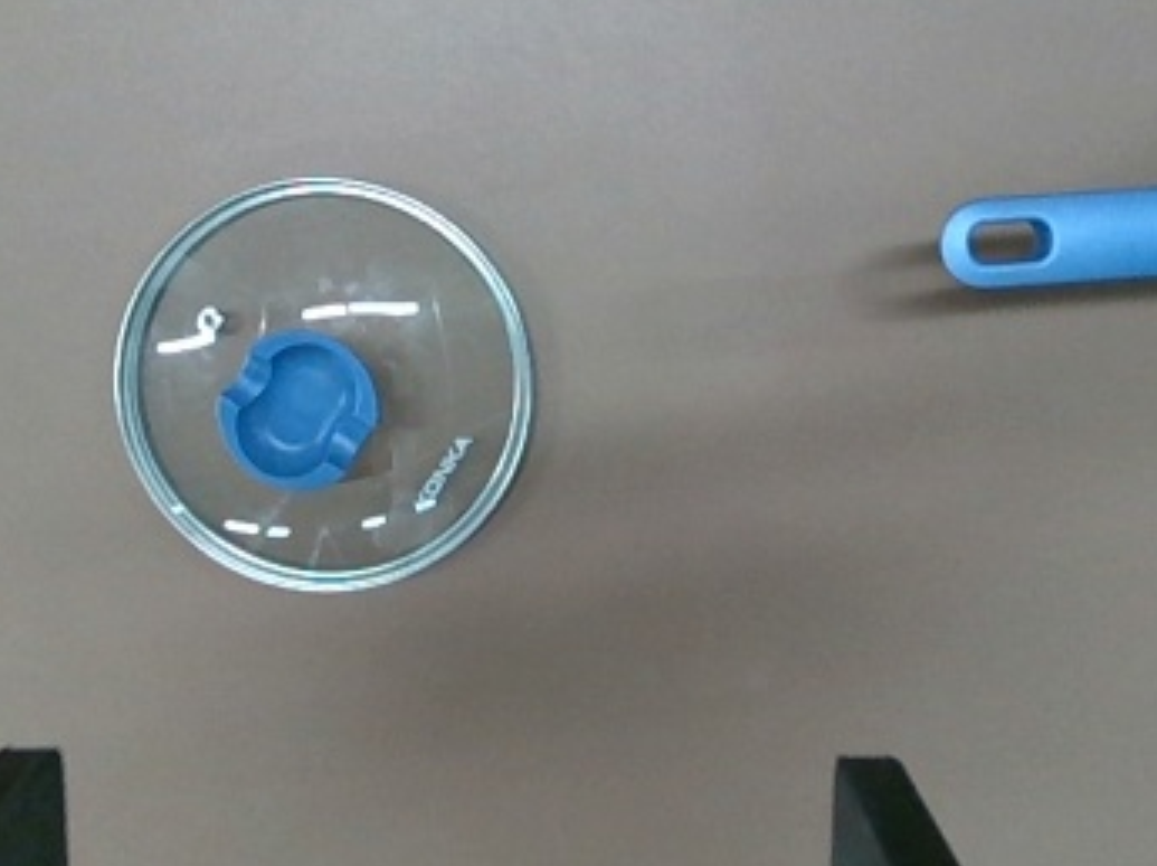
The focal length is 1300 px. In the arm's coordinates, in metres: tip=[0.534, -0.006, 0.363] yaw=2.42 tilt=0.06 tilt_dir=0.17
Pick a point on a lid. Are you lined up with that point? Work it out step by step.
Lid: pixel (320, 344)
Spot straight below the gripper: (545, 321)
Gap right in the picture ≈ -0.083 m
Gap up in the picture ≈ 0.000 m
Picture right, in the arm's axes = (cos(yaw), sin(yaw)) = (cos(2.42), sin(2.42)) = (-0.751, 0.661)
Picture up, in the arm's axes = (-sin(yaw), cos(yaw)) = (-0.661, -0.751)
Move = gap right · picture right + gap up · picture up = -0.083 · (-0.751, 0.661) + 0.000 · (-0.661, -0.751) = (0.062, -0.055) m
Target = tip + move = (0.534, -0.006) + (0.062, -0.055) = (0.596, -0.061) m
Length of the move = √(0.062² + (-0.055)²) = 0.083 m
Lined up (within 0.02 m)? 0.083 ≥ 0.02, so no
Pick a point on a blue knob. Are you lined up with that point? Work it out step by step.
Blue knob: pixel (300, 411)
Spot straight below the gripper: (545, 321)
Gap right in the picture ≈ -0.094 m
Gap up in the picture ≈ -0.027 m
Picture right, in the arm's axes = (cos(yaw), sin(yaw)) = (cos(2.42), sin(2.42)) = (-0.751, 0.661)
Picture up, in the arm's axes = (-sin(yaw), cos(yaw)) = (-0.661, -0.751)
Move = gap right · picture right + gap up · picture up = -0.094 · (-0.751, 0.661) + (-0.027) · (-0.661, -0.751) = (0.088, -0.042) m
Target = tip + move = (0.534, -0.006) + (0.088, -0.042) = (0.622, -0.048) m
Length of the move = √(0.088² + (-0.042)²) = 0.098 m
Lined up (within 0.02 m)? 0.098 ≥ 0.02, so no
